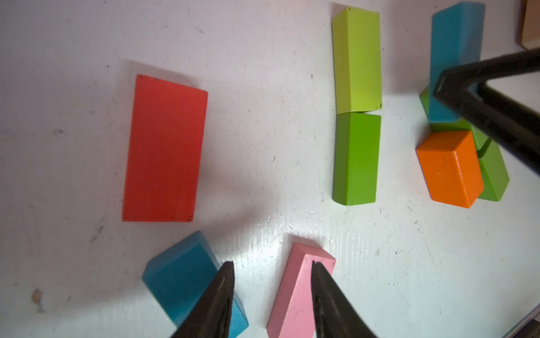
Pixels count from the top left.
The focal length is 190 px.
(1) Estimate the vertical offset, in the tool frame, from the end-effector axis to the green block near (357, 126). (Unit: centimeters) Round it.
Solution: Move 5 centimeters up.
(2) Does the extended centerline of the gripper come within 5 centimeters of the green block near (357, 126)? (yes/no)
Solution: No
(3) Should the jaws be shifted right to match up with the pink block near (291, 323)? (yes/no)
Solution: Yes
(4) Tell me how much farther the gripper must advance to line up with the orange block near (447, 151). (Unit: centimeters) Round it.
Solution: That'd be 8 centimeters.
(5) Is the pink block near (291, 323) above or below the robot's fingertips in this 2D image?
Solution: The pink block near (291, 323) appears below the robot's fingertips in the 2D image.
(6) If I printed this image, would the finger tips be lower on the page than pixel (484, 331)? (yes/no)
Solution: No.
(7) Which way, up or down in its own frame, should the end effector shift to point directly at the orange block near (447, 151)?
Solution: The gripper should go up.
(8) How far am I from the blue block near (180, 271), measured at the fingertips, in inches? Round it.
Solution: About 2 inches.
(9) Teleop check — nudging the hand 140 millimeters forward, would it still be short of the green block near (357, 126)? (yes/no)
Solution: No
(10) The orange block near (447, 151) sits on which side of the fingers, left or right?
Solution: Easy: right.
